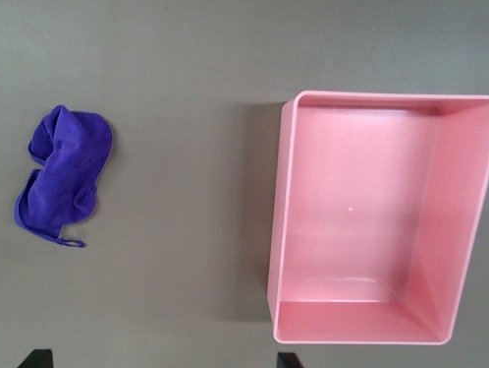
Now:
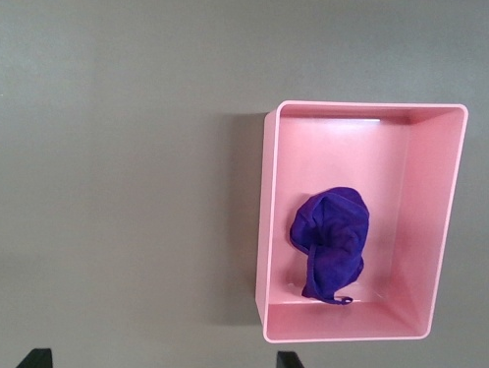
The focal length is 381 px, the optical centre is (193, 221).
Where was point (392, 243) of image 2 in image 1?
[414, 242]
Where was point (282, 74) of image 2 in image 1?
[302, 60]
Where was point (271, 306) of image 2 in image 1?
[283, 304]
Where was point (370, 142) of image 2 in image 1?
[395, 135]
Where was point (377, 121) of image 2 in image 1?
[403, 112]
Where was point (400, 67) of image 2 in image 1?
[431, 53]
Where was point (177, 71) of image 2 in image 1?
[190, 56]
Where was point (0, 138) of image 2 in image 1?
[8, 125]
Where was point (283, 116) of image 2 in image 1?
[302, 106]
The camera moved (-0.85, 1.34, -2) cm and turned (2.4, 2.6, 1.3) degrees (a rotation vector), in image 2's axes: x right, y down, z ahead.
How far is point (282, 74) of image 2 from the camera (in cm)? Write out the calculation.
Match in image 1: (302, 60)
Lens distortion: small
Corrected for the turn = (302, 60) rotated by (-2.4, -2.6, -1.3) degrees = (279, 78)
Shift in y = 78 − 74 = 4 px, too small to triangulate
Depth by eye ≈ 53.7 cm
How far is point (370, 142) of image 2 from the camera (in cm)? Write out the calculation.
Match in image 1: (395, 135)
Lens distortion: small
Corrected for the turn = (395, 135) rotated by (-2.4, -2.6, -1.3) degrees = (370, 149)
Shift in y = 149 − 142 = 7 px, too small to triangulate
Depth by eye ≈ 56.6 cm
